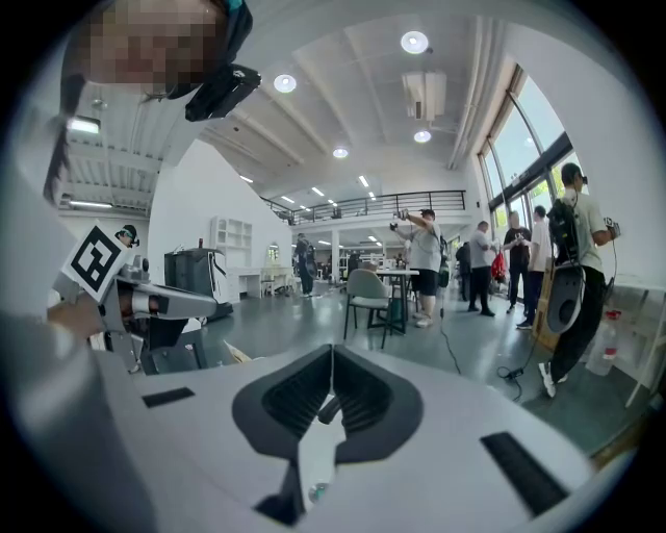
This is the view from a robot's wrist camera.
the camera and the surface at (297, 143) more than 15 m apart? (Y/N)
N.

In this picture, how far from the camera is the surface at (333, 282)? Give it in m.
6.41

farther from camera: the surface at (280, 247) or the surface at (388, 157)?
surface at (388, 157)

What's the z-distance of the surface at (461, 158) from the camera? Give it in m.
4.32

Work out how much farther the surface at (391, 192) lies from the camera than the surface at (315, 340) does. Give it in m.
4.38

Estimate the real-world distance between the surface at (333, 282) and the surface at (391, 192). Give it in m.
4.54

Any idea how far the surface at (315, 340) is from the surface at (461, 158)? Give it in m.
7.58

